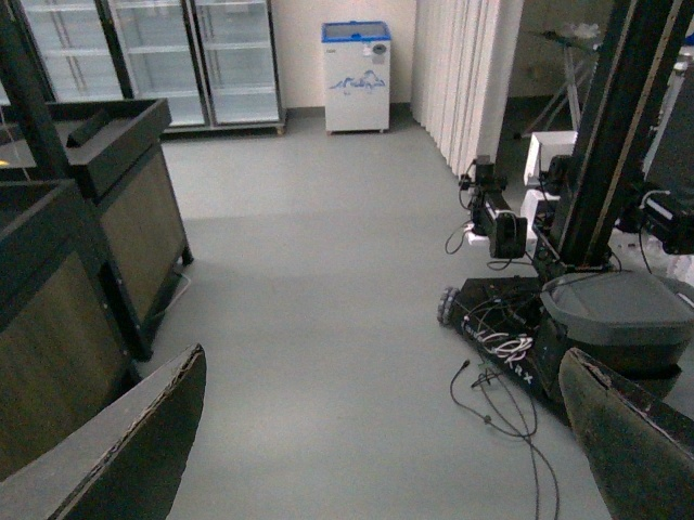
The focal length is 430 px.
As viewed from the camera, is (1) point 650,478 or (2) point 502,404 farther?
(2) point 502,404

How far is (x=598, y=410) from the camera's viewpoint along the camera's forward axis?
8.7 centimetres

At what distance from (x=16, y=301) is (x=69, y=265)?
21.4cm

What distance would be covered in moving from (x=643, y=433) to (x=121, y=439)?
0.291 feet

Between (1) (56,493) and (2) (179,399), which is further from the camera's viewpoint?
(2) (179,399)

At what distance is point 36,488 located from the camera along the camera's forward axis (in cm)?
6.0

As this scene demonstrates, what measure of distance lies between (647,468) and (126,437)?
89 mm

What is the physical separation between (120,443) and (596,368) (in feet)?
0.300

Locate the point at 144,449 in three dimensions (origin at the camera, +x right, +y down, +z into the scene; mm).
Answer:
(-35, 32, 74)

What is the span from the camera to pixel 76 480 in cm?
6.1

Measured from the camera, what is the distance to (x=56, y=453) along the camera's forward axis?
2.56 inches

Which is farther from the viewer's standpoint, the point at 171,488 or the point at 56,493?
the point at 171,488

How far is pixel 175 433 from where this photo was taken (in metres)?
0.084

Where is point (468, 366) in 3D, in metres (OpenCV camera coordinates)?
(0.390, 0.326, 1.382)

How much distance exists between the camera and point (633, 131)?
0.974 metres

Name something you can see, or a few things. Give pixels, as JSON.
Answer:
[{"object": "white-blue chest freezer", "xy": [357, 76]}]

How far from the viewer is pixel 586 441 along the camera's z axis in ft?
0.298

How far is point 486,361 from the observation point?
1378mm
